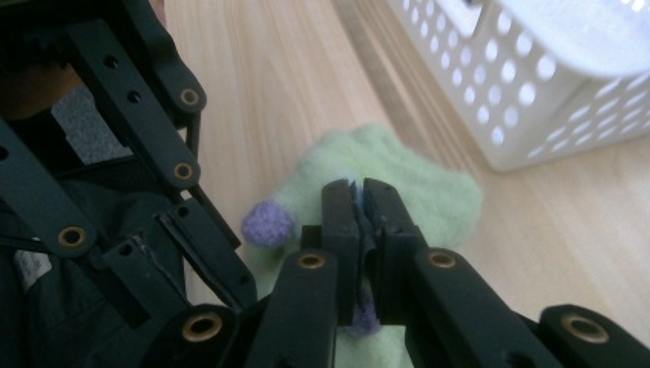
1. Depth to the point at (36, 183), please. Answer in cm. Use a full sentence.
The point at (36, 183) appears at a camera distance of 8.3 cm.
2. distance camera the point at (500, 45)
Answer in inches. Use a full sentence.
From the lens, the point at (500, 45) is about 6.1 in away.
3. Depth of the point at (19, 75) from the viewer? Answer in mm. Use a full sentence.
The point at (19, 75) sits 95 mm from the camera.
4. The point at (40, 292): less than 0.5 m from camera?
Yes.
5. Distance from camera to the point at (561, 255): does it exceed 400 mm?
No.
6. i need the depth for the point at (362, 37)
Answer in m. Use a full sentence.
The distance from the camera to the point at (362, 37) is 0.243 m.
